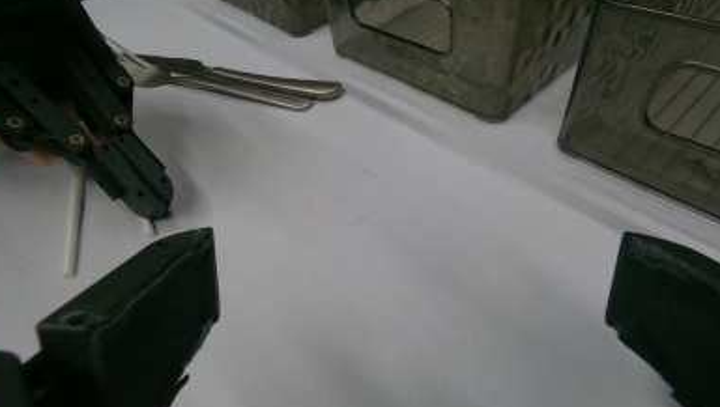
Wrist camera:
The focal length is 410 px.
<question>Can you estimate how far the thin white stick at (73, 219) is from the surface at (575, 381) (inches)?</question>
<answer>Around 10.0 in.</answer>
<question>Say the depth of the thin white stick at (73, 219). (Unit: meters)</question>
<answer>That's 0.226 m.</answer>
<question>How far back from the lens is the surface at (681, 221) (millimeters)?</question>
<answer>About 167 mm from the camera.</answer>
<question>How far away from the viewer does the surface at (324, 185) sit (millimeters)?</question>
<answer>It's 215 mm away.</answer>
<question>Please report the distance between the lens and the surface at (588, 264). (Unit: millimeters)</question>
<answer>Roughly 160 mm from the viewpoint.</answer>
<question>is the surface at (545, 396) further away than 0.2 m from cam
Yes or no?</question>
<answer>no</answer>
